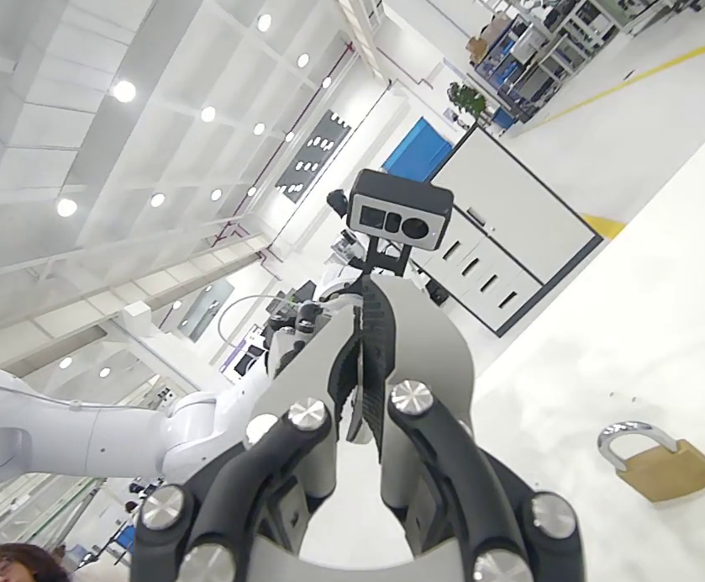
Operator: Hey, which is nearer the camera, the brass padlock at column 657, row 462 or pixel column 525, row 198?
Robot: The brass padlock at column 657, row 462 is nearer the lens.
